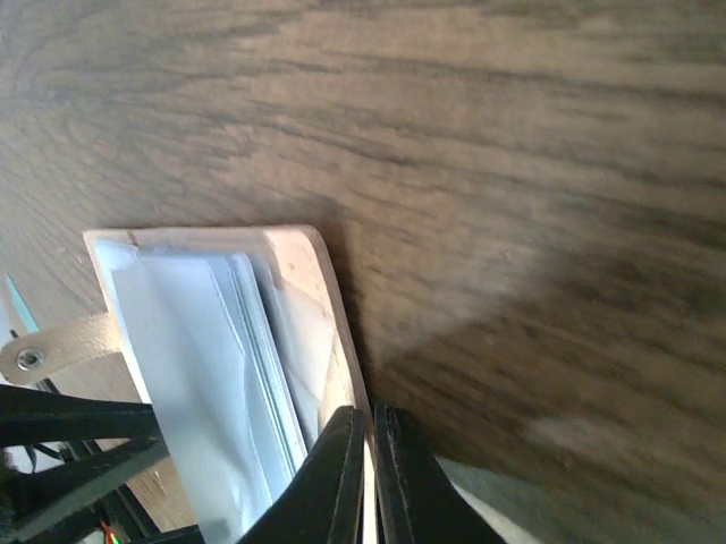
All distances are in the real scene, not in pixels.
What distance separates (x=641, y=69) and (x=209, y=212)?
0.344 ft

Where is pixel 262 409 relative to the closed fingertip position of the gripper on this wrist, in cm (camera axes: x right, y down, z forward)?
(-2.9, 0.3, 2.6)

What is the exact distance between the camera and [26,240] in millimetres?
319

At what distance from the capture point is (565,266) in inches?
2.39

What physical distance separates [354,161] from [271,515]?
0.189 ft

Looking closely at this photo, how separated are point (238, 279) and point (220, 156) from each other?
0.031 meters

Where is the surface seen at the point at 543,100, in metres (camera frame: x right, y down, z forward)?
(0.023, -0.022, 0.056)

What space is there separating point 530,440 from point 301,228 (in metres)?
0.059

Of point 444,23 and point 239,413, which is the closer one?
point 444,23

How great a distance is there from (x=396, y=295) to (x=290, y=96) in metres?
0.044

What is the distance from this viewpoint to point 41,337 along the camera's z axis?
19.8cm

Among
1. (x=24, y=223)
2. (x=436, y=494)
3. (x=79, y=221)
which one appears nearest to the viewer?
(x=436, y=494)

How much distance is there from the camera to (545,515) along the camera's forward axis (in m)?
0.076

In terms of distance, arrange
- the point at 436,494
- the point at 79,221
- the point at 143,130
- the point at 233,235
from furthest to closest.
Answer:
the point at 79,221, the point at 143,130, the point at 233,235, the point at 436,494

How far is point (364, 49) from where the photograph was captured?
0.072 m

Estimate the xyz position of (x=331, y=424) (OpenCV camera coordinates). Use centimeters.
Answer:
(-0.5, 2.8, 8.2)

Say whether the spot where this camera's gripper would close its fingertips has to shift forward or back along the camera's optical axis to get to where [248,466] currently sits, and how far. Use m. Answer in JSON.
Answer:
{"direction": "forward", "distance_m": 0.043}

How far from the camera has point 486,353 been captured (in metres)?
0.074

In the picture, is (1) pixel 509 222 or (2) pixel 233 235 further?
(2) pixel 233 235

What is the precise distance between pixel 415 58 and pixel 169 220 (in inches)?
4.11

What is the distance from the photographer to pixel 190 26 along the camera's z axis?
0.102 meters

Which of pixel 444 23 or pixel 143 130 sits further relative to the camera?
pixel 143 130

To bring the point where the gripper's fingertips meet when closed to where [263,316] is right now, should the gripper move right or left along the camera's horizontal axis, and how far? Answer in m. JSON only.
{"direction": "left", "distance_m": 0.026}

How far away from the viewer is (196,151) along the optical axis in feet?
0.385

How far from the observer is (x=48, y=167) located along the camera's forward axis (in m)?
0.221

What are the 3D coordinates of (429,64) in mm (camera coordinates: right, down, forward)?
(10, -31, 65)

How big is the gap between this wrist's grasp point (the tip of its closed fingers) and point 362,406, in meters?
0.005
